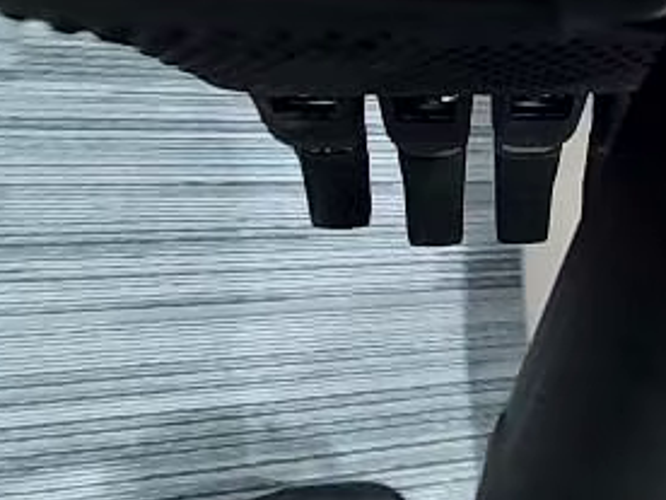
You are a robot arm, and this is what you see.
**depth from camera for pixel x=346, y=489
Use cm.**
The camera is 50.4 centimetres from pixel x=346, y=489.

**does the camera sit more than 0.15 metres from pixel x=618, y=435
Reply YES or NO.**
NO

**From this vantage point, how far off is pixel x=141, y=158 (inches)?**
25.7 inches, roughly.

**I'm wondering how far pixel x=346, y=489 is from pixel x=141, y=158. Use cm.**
Straight line: 32.1 centimetres.

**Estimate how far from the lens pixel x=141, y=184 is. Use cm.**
Maybe 65.0 centimetres.

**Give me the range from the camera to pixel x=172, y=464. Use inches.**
Roughly 24.5 inches.

